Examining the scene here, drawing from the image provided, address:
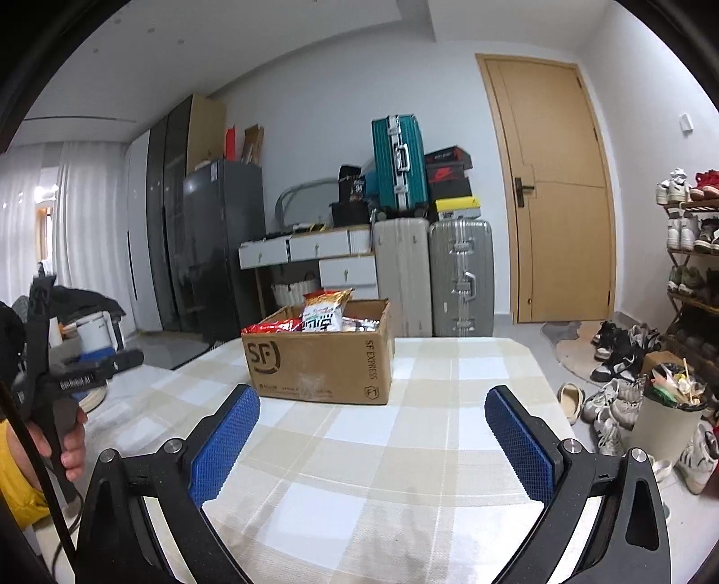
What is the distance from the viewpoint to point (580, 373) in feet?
3.857

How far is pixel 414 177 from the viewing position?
5.042 ft

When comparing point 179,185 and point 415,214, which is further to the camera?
point 179,185

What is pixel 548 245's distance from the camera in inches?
71.34

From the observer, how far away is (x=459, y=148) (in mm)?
1536

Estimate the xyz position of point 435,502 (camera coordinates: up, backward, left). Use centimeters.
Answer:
(-17.4, -20.2, -5.8)

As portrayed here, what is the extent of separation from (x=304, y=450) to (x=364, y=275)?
1.483m

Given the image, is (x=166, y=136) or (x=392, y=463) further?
(x=166, y=136)

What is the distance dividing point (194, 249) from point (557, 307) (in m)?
3.181

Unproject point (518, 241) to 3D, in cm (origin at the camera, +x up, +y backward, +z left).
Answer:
(52.7, -186.9, -112.7)

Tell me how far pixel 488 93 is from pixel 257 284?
245.1 cm

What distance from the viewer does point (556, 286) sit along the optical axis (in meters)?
1.883

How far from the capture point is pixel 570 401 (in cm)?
92.8

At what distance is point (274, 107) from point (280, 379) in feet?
9.108

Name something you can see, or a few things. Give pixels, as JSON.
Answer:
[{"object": "bin", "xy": [670, 418]}]

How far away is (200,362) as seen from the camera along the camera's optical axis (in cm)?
54.7

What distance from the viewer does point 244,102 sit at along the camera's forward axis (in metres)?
2.076
